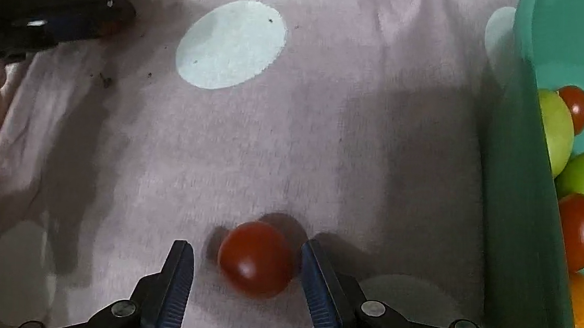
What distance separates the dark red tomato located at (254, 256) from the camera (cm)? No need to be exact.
~11 cm.

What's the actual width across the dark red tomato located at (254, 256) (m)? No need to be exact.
~0.03 m.

